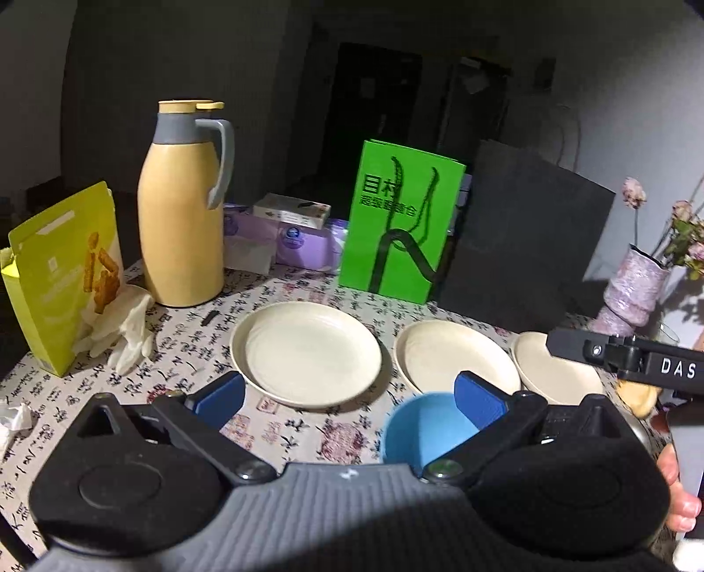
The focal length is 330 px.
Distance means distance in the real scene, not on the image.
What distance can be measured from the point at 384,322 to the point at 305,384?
20.0 cm

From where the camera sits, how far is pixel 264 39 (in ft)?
6.73

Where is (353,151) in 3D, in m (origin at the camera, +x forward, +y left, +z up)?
(4.014, -0.030, 1.849)

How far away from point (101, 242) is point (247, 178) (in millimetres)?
2590

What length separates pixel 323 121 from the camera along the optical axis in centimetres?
397.0

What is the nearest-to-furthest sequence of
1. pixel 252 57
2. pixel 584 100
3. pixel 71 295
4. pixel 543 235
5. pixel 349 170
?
pixel 71 295, pixel 543 235, pixel 584 100, pixel 252 57, pixel 349 170

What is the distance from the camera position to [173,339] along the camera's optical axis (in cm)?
42.2

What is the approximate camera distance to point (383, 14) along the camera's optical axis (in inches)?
121.15

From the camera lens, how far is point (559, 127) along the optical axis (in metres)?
1.56

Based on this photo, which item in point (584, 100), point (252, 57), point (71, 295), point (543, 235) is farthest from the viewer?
point (252, 57)

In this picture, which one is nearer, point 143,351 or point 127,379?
point 127,379

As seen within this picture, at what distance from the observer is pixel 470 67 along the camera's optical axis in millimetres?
2389

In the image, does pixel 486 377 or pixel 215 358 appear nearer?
pixel 215 358

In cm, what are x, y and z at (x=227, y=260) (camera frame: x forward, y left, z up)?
(60.1, 23.7, 6.3)

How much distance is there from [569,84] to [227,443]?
2.32 metres

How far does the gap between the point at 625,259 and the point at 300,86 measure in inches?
135.83

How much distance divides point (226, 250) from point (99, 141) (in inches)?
133.03

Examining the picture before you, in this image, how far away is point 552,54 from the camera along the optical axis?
1.54 meters

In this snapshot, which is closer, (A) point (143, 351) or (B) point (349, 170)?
(A) point (143, 351)

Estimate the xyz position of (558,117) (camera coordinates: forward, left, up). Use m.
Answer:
(1.564, -1.320, 1.119)

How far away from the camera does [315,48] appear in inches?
117.11

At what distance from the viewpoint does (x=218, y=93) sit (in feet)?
7.51

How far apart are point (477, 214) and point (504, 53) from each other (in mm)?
3183
